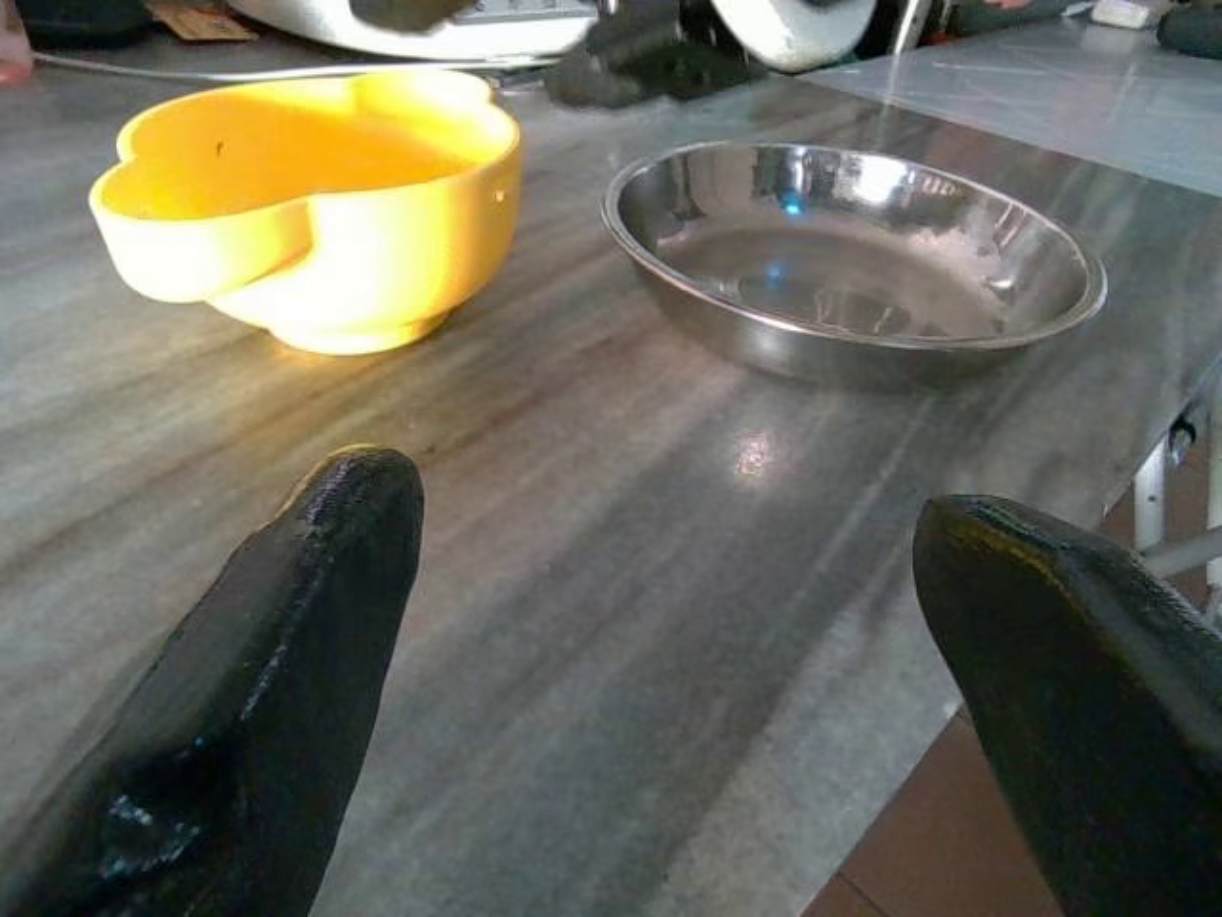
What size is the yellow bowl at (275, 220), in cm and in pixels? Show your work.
Real size ≈ 10.4 cm
Edge pixels: (104, 236), (517, 199)
Size in the image = √((517 − 104)² + (236 − 199)²) = 415 px
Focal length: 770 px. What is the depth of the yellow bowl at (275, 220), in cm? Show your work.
Depth = focal length × real size ÷ size in the image = 770 × 10.4 ÷ 415 = 19.3 cm
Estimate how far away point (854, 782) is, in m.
0.13
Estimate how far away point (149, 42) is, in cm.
44.8
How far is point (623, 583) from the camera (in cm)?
15.9
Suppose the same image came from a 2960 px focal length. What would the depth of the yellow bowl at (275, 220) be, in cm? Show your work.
Depth = focal length × real size ÷ size in the image = 2960 × 10.4 ÷ 415 = 74.2 cm
